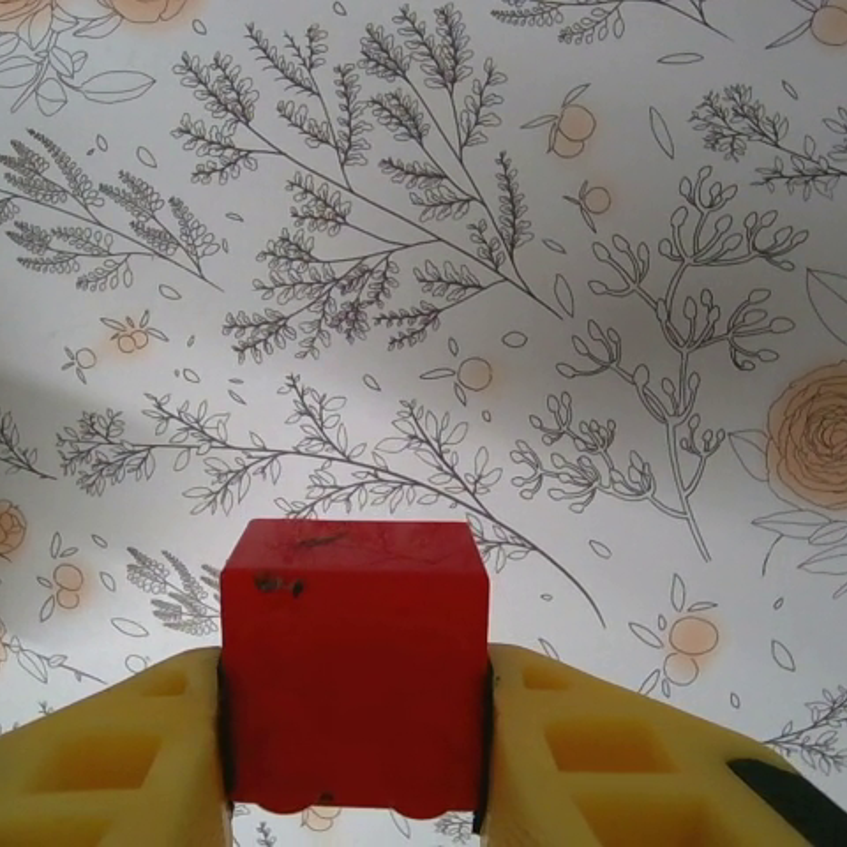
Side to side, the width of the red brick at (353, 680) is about 31mm.
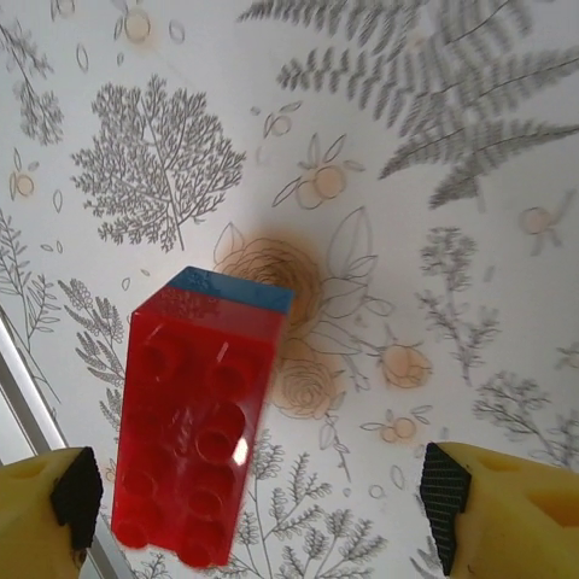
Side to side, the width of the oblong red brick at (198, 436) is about 31mm.
